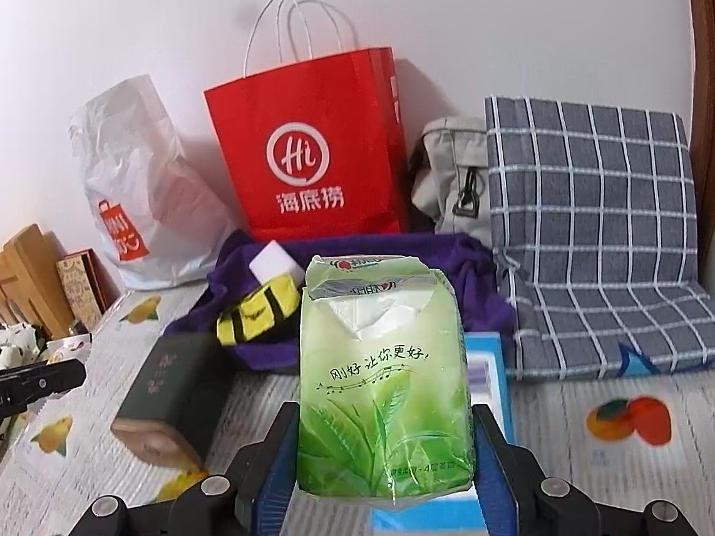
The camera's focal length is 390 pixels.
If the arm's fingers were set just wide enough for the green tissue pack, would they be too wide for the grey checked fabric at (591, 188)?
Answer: no
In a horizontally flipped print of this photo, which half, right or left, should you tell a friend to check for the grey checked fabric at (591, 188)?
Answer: left
